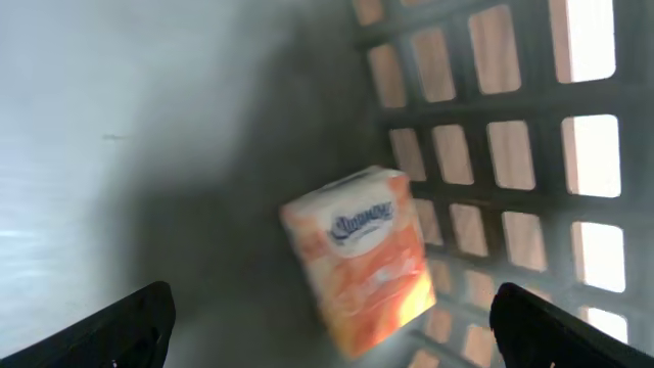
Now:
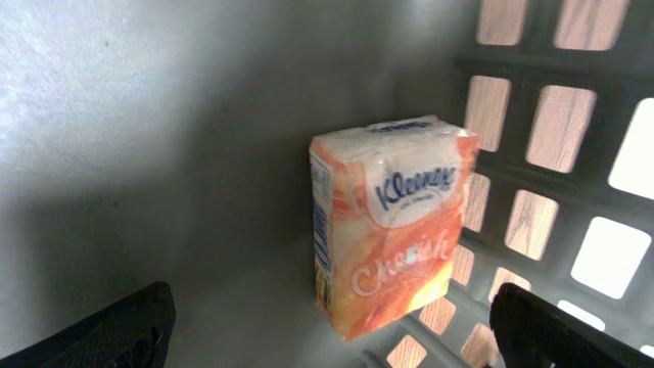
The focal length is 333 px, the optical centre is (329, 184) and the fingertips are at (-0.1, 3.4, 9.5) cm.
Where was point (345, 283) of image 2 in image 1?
[333, 308]
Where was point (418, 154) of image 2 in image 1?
[355, 198]
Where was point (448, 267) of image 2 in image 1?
[423, 279]
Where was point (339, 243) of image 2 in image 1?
[316, 278]
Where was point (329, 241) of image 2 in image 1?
[311, 278]
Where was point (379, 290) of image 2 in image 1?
[364, 309]
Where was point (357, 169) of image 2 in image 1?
[309, 221]
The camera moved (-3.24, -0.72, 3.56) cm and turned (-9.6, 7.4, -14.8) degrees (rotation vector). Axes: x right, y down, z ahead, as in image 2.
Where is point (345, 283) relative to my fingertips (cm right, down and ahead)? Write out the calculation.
In image 1: (333, 308)
Lens distortion: small
Without the rotation = (333, 308) rotated by (9.6, -7.4, 14.8) degrees = (267, 241)
Shift in x = 267 - 345 = -78 px
Pixels from centre = 267 - 329 = -62 px
Depth = (focal length * move right - pixels from centre * move ahead) / shift = (333 * (-3.24) - (-62) * 3.56) / (-78) = (-1078.92 - (-220.72)) / (-78) = -858.2 / (-78) = 11.0 cm
Right of the camera = (x - centre x) * depth / focal length = (345 - 329) * 11.0 / 333 = 0.5 cm
Down from the camera = (y - centre y) * depth / focal length = (283 - 184) * 11.0 / 333 = 3.3 cm
From the fingertips = (right, down, depth) - fingertips = (0.5, 3.3, 11.0) - (-0.1, 3.4, 9.5) = (0.6, -0.1, 1.5) cm
Between the fingers? maybe
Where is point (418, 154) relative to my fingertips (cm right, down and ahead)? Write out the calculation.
In image 1: (355, 198)
Lens distortion: small
Without the rotation = (355, 198) rotated by (9.6, -7.4, 14.8) degrees = (315, 143)
Shift in x = 315 - 418 = -103 px
Pixels from centre = 315 - 329 = -14 px
Depth = (focal length * move right - pixels from centre * move ahead) / shift = (333 * (-3.24) - (-14) * 3.56) / (-103) = (-1078.92 - (-49.84)) / (-103) = -1029.08 / (-103) = 10.0 cm
Right of the camera = (x - centre x) * depth / focal length = (418 - 329) * 10.0 / 333 = 2.7 cm
Down from the camera = (y - centre y) * depth / focal length = (154 - 184) * 10.0 / 333 = -0.9 cm
From the fingertips = (right, down, depth) - fingertips = (2.7, -0.9, 10.0) - (-0.1, 3.4, 9.5) = (2.8, -4.3, 0.5) cm
Between the fingers? no
